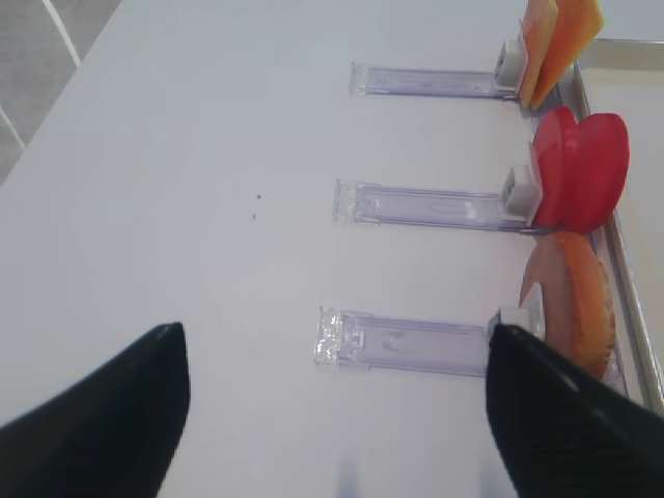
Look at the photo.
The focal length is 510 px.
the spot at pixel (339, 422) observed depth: 30.5 centimetres.
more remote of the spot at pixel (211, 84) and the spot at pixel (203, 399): The spot at pixel (211, 84).
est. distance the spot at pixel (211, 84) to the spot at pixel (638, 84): 39.6 centimetres.
